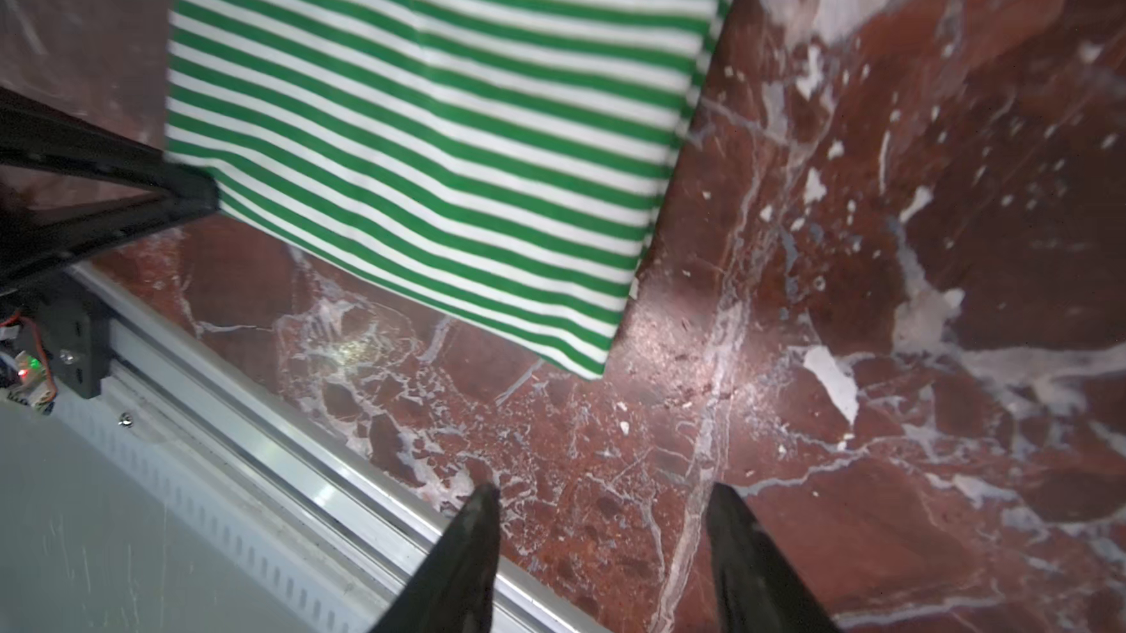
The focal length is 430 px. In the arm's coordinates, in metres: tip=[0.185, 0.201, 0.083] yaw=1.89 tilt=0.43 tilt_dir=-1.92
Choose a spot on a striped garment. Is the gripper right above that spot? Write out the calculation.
Striped garment: at (445, 39)
Where the gripper would land: (660, 357)
Gap right in the image ≈ -0.074 m
Gap up in the image ≈ 0.107 m
Image right, in the arm's axes = (cos(yaw), sin(yaw)) = (cos(1.89), sin(1.89)) = (-0.314, 0.949)
Image up, in the arm's axes = (-sin(yaw), cos(yaw)) = (-0.949, -0.314)
Move = gap right × image right + gap up × image up = -0.074 × (-0.314, 0.949) + 0.107 × (-0.949, -0.314) = (-0.078, -0.104) m
Goal = tip + move = (0.185, 0.201) + (-0.078, -0.104) = (0.107, 0.097) m
Distance to move = √((-0.078)² + (-0.104)²) = 0.130 m
Lined up (within 0.02 m)? 0.130 ≥ 0.02, so no
